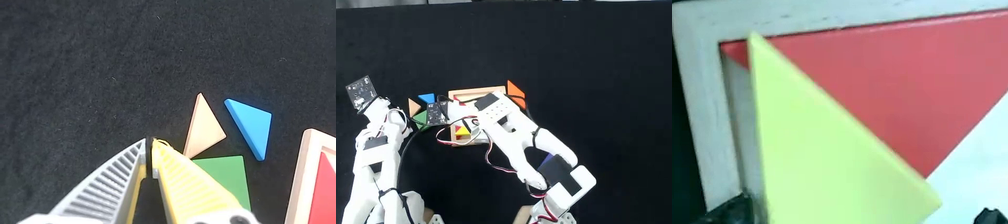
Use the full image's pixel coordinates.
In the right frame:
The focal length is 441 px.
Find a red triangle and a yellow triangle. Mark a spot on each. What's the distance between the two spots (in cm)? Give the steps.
Red triangle: at (926, 64), depth ≈ 12.9 cm
Yellow triangle: at (828, 201), depth ≈ 13.1 cm
Difference across the image ≈ 4.9 cm
Depth difference = 13.1 - 12.9 = 0.2 cm
Straight-line distance = √(difference across the image² + depth difference²) = √(4.9² + 0.2²) = 4.9 cm
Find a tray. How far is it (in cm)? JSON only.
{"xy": [696, 113], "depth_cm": 12.6}
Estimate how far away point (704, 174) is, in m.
0.133
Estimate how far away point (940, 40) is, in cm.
12.6
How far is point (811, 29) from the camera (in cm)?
12.0
